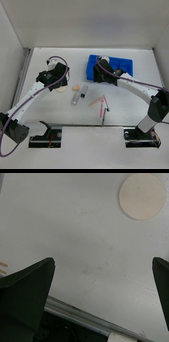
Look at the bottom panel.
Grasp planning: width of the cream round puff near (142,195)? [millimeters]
87
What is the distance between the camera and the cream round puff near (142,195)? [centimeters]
31.3
